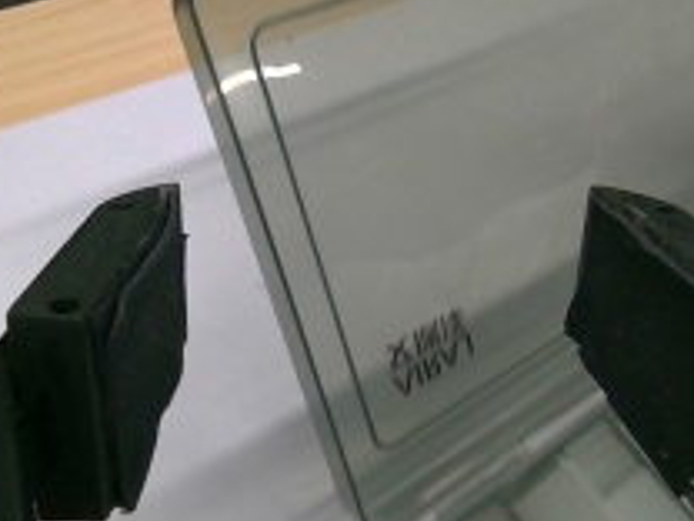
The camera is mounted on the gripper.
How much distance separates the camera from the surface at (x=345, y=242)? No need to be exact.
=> Roughly 16 centimeters.
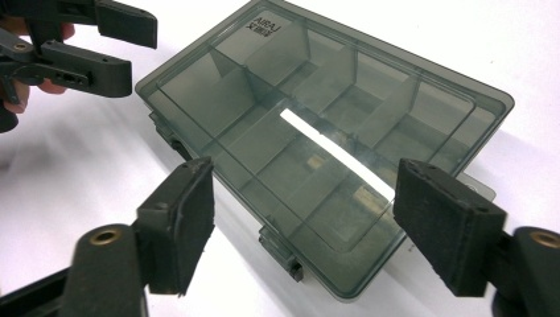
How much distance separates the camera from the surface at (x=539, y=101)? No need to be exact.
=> Roughly 19 centimeters.
